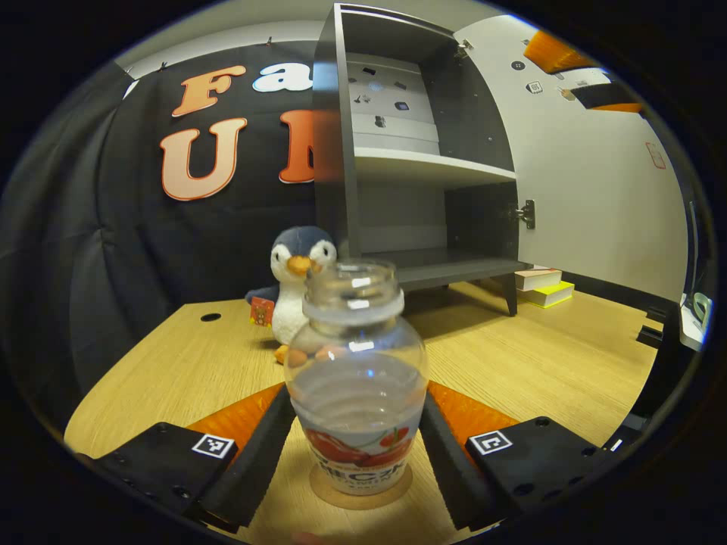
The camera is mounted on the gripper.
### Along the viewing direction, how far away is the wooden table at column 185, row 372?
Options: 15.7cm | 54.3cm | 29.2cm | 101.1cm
29.2cm

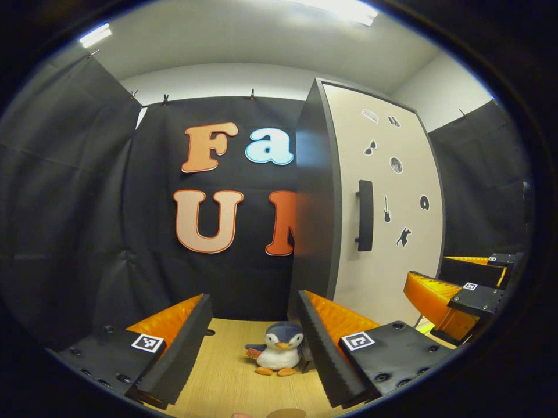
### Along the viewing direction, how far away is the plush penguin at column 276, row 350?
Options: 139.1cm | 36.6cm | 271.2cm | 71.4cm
36.6cm

